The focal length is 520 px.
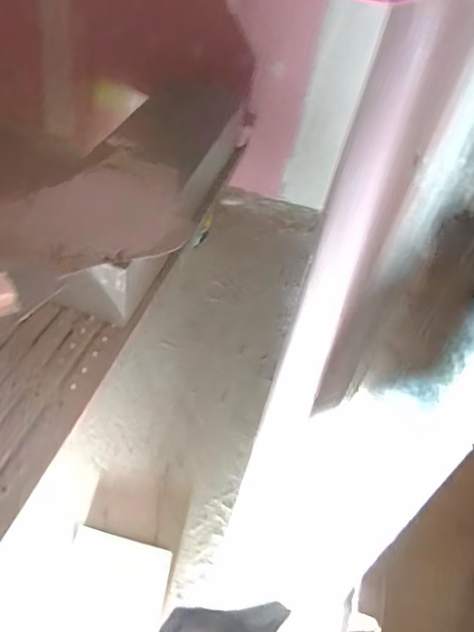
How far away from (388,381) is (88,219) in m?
1.010

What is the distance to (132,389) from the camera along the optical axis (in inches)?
62.07

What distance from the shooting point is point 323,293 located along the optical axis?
1597 mm

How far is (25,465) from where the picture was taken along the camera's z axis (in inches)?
40.10

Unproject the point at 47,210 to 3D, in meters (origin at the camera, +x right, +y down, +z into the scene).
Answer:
(-0.455, -0.253, 1.164)

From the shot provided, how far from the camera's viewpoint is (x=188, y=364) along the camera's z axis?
66.57 inches

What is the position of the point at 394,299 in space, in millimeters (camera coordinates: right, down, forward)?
(88, -12, 312)

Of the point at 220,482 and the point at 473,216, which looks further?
the point at 220,482

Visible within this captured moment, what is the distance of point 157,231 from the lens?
4.058 ft

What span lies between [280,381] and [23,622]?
2.891 ft

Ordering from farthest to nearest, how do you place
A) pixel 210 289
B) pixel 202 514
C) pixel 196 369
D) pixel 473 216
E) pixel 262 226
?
1. pixel 262 226
2. pixel 210 289
3. pixel 196 369
4. pixel 202 514
5. pixel 473 216

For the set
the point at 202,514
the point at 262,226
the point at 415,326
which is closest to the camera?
the point at 415,326

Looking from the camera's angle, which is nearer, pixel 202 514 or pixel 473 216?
pixel 473 216

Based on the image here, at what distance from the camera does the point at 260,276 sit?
2051 mm

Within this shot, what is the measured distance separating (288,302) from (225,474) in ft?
2.302

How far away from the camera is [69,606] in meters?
1.171

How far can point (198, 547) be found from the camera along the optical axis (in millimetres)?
1325

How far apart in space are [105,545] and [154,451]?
11.17 inches

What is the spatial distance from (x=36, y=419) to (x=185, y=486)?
1.614ft

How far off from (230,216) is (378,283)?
2.007m

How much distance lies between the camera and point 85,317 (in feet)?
4.148

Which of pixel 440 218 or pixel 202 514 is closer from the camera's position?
pixel 440 218

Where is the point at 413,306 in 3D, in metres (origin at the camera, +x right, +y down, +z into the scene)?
(0.097, -0.008, 0.310)
